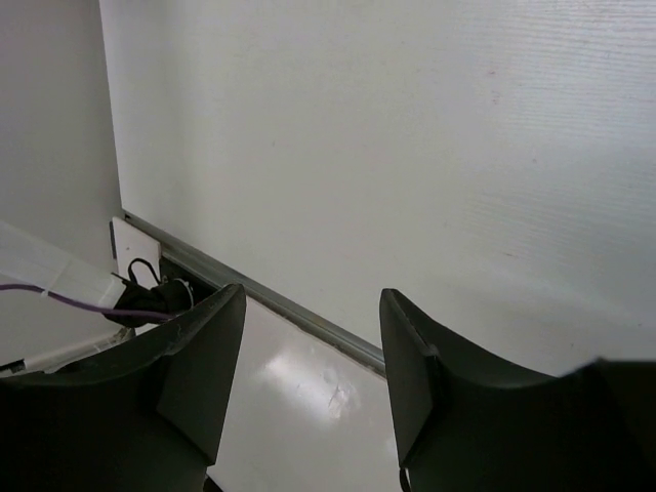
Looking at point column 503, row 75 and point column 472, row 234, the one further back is point column 472, row 234.
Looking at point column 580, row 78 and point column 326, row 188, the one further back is point column 326, row 188.
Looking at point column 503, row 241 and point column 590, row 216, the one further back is point column 503, row 241.
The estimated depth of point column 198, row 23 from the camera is 0.530 meters.
